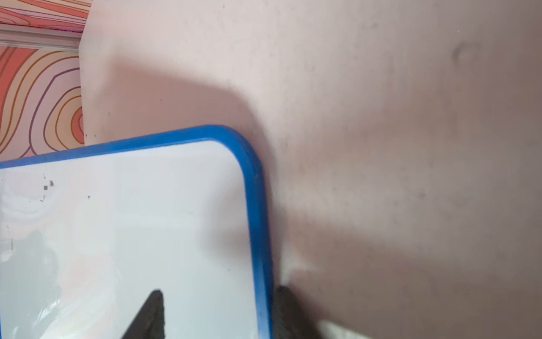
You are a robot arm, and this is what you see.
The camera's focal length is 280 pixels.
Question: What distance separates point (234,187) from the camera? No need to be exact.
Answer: 12 cm, roughly.

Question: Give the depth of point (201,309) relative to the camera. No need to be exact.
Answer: Point (201,309) sits about 14 cm away.

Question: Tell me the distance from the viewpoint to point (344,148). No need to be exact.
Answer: The camera is 8 cm from point (344,148).

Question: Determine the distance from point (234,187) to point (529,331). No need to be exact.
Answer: That's roughly 8 cm.

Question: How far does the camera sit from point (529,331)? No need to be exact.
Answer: About 6 cm.

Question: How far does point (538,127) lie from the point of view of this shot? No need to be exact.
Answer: Its depth is about 5 cm.

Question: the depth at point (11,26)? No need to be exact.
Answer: 48 cm from the camera.

